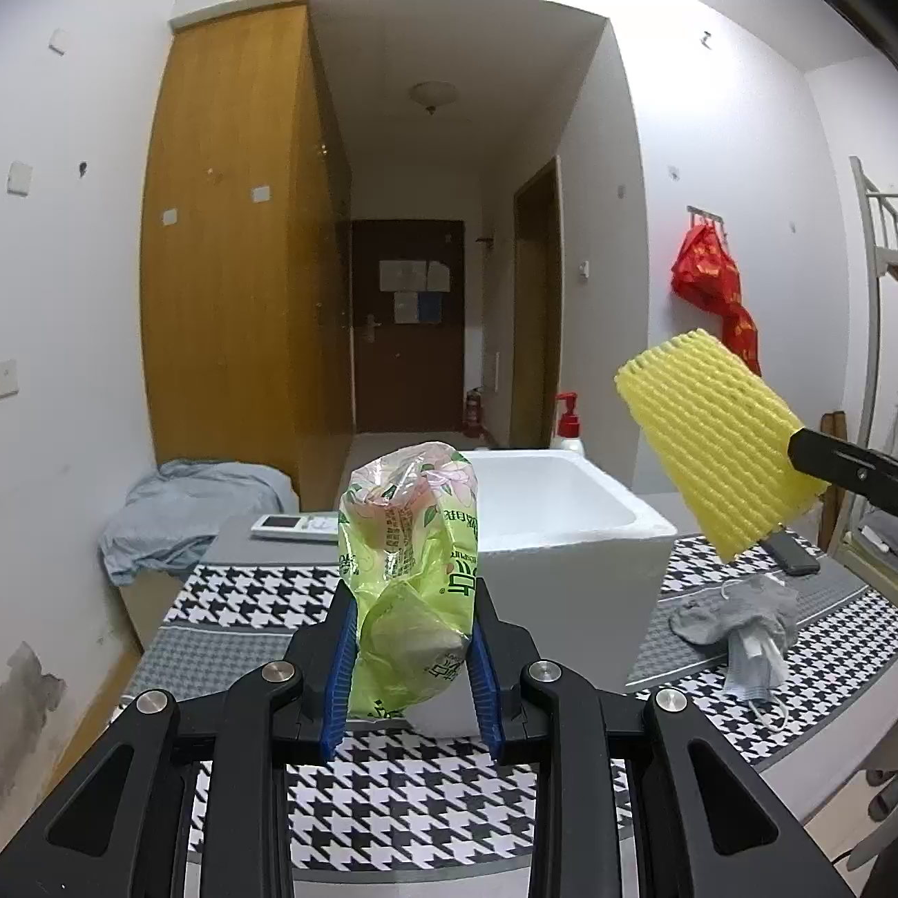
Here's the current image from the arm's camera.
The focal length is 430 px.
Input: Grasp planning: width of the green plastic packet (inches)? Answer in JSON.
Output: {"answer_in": 1.4}
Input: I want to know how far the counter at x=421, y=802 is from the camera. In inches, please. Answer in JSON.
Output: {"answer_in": 8.6}
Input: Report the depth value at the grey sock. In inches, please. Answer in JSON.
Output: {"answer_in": 11.8}
